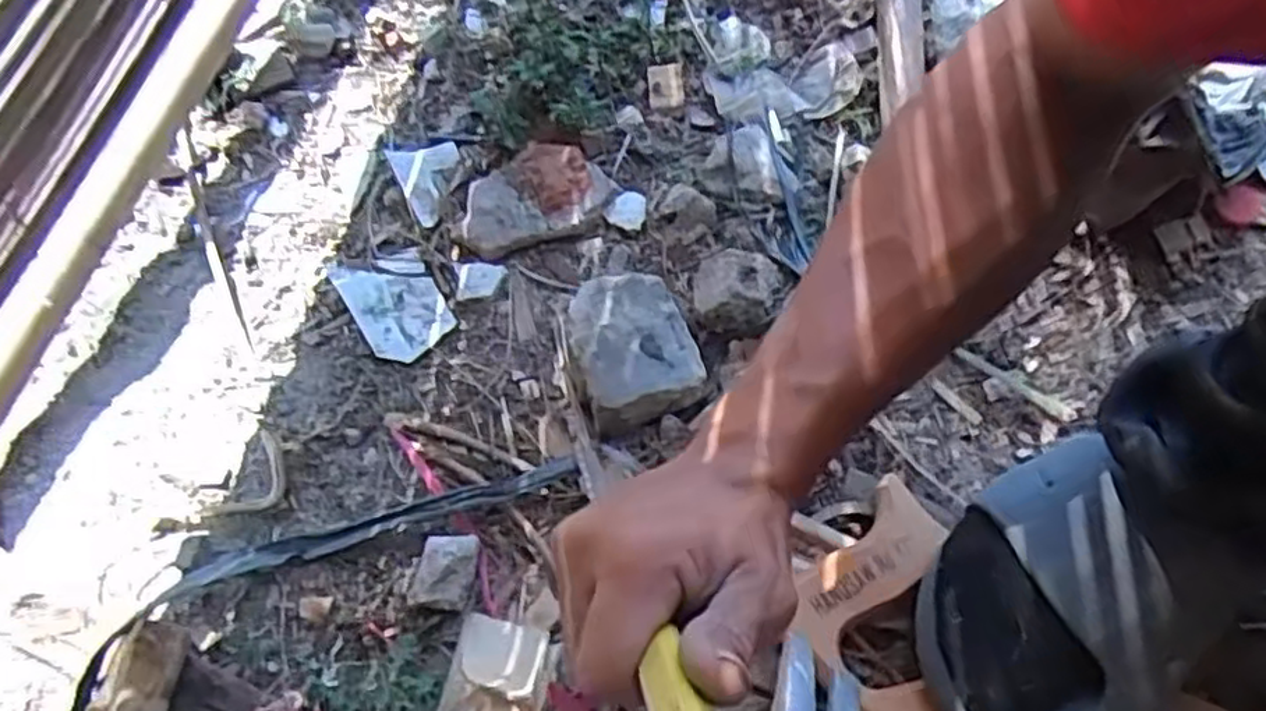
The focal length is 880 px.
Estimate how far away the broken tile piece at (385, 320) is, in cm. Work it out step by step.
Endpoints: (345, 266), (404, 364)
True size: about 7.5 cm
Size in the image = sqrt((404 - 345)^2 + (364 - 266)^2) = 114 px
Distance from the camera = focal length * true size / size in the image = 880 * 7.5 / 114 = 57.9 cm
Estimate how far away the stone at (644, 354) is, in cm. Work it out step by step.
Endpoints: (595, 277), (654, 419)
True size: about 9.6 cm
Size in the image = sqrt((654 - 595)^2 + (419 - 277)^2) = 154 px
Distance from the camera = focal length * true size / size in the image = 880 * 9.6 / 154 = 54.9 cm
